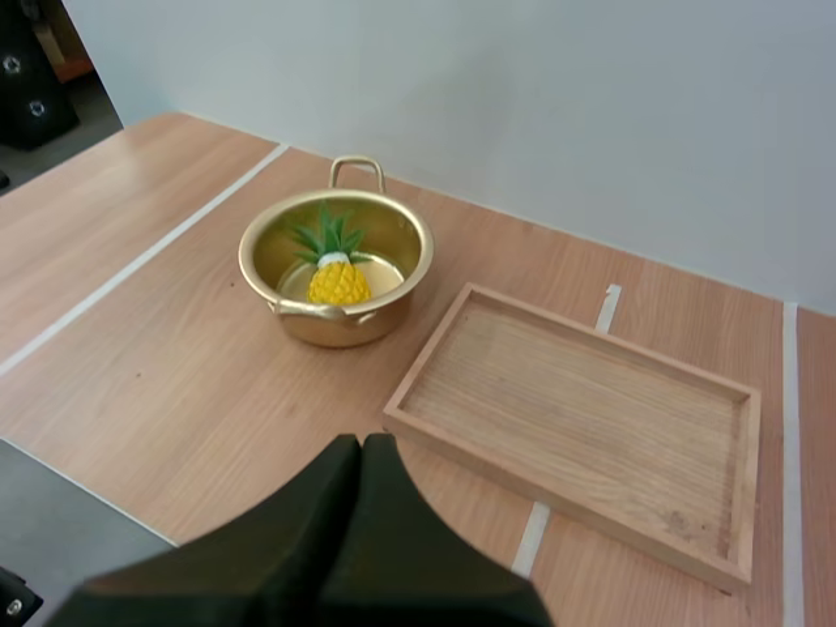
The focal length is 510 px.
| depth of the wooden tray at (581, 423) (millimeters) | 399 |
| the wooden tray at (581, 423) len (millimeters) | 260 |
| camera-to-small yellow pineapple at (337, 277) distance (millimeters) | 438 |
